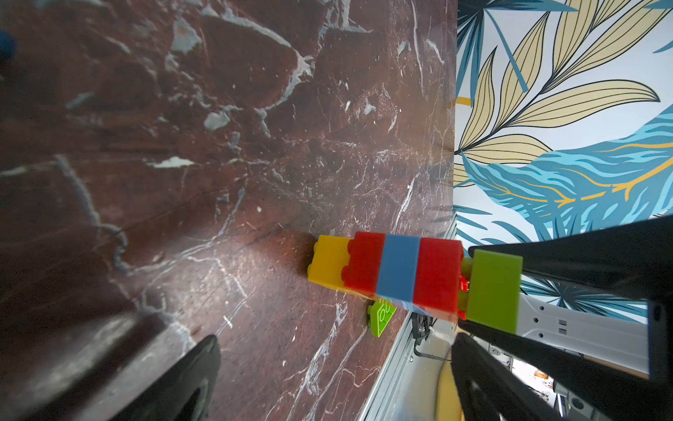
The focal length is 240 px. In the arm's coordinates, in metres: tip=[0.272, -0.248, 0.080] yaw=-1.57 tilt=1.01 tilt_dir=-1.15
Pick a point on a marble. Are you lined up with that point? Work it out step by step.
Marble: pixel (213, 132)
Where the gripper would land if lowered straight down: (240, 299)
Error right in the picture ≈ -0.010 m
Error up in the picture ≈ 0.082 m
Picture right, in the arm's axes = (cos(yaw), sin(yaw)) = (cos(-1.57), sin(-1.57)) = (0.001, -1.000)
Picture up, in the arm's axes = (-sin(yaw), cos(yaw)) = (1.000, 0.001)
Move = error right × picture right + error up × picture up = -0.010 × (0.001, -1.000) + 0.082 × (1.000, 0.001) = (0.082, 0.010) m
Goal = tip + move = (0.272, -0.248) + (0.082, 0.010) = (0.354, -0.238) m
Distance to move = √(0.082² + 0.010²) = 0.083 m
Lined up (within 0.02 m)? 0.083 ≥ 0.02, so no
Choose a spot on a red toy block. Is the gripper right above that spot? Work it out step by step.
Red toy block: pixel (358, 274)
Where the gripper would land if lowered straight down: (240, 299)
Error right in the picture ≈ 0.044 m
Error up in the picture ≈ 0.010 m
Picture right, in the arm's axes = (cos(yaw), sin(yaw)) = (cos(-1.57), sin(-1.57)) = (0.001, -1.000)
Picture up, in the arm's axes = (-sin(yaw), cos(yaw)) = (1.000, 0.001)
Move = error right × picture right + error up × picture up = 0.044 × (0.001, -1.000) + 0.010 × (1.000, 0.001) = (0.010, -0.044) m
Goal = tip + move = (0.272, -0.248) + (0.010, -0.044) = (0.282, -0.292) m
Distance to move = √(0.010² + (-0.044)²) = 0.045 m
Lined up (within 0.02 m)? 0.045 ≥ 0.02, so no
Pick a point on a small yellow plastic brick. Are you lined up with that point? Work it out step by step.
Small yellow plastic brick: pixel (330, 256)
Where the gripper would land if lowered straight down: (240, 299)
Error right in the picture ≈ 0.053 m
Error up in the picture ≈ 0.013 m
Picture right, in the arm's axes = (cos(yaw), sin(yaw)) = (cos(-1.57), sin(-1.57)) = (0.001, -1.000)
Picture up, in the arm's axes = (-sin(yaw), cos(yaw)) = (1.000, 0.001)
Move = error right × picture right + error up × picture up = 0.053 × (0.001, -1.000) + 0.013 × (1.000, 0.001) = (0.013, -0.053) m
Goal = tip + move = (0.272, -0.248) + (0.013, -0.053) = (0.285, -0.301) m
Distance to move = √(0.013² + (-0.053)²) = 0.055 m
Lined up (within 0.02 m)? 0.055 ≥ 0.02, so no
